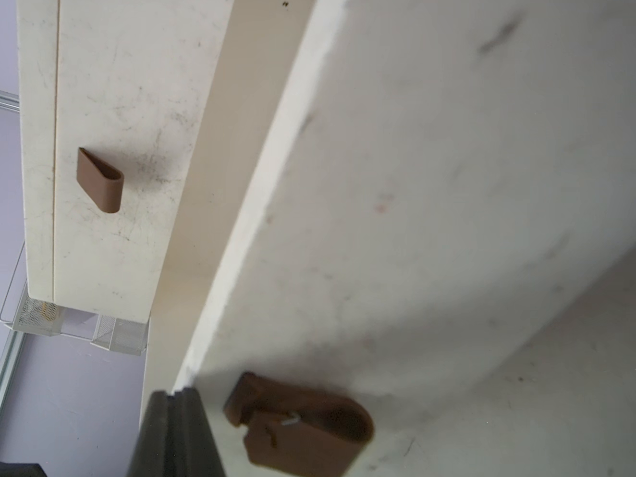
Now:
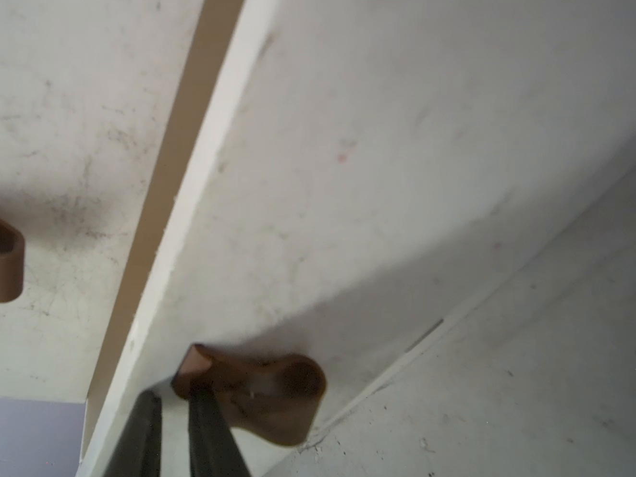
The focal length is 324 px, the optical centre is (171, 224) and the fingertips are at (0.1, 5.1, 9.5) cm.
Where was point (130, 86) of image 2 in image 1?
[184, 87]
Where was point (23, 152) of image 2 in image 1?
[124, 128]
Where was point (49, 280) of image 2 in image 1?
[131, 213]
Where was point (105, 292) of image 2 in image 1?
[166, 223]
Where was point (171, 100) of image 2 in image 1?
[207, 94]
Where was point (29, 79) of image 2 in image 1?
[131, 86]
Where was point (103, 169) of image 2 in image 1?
[168, 137]
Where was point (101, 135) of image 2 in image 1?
[167, 116]
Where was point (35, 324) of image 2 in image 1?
[120, 248]
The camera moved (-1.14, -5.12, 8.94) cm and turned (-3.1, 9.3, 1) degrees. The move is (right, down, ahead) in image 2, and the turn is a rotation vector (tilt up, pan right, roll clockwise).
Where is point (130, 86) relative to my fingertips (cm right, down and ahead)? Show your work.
Same point in image 1: (184, 87)
Lens distortion: small, but non-square pixels can throw off triangulation
Estimated depth ≈ 8.4 cm
Right of the camera ≈ -1.1 cm
Down from the camera ≈ -3.4 cm
From the fingertips = (right, down, depth) - fingertips = (-1.1, -3.4, 8.4) - (0.1, 5.1, 9.5) = (-1.2, -8.5, -1.1) cm
Between the fingers? no
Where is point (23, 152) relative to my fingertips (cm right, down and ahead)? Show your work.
Same point in image 1: (124, 128)
Lens distortion: small, but non-square pixels can throw off triangulation
Estimated depth ≈ 9.4 cm
Right of the camera ≈ -4.3 cm
Down from the camera ≈ -1.9 cm
From the fingertips = (right, down, depth) - fingertips = (-4.3, -1.9, 9.4) - (0.1, 5.1, 9.5) = (-4.4, -7.0, -0.1) cm
Between the fingers? no
